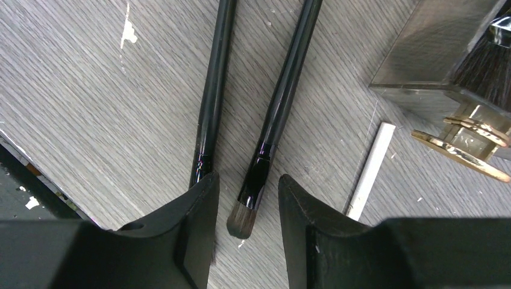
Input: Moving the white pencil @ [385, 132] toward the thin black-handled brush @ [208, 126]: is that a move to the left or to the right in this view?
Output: left
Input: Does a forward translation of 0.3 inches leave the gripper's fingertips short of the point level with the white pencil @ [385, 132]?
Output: yes
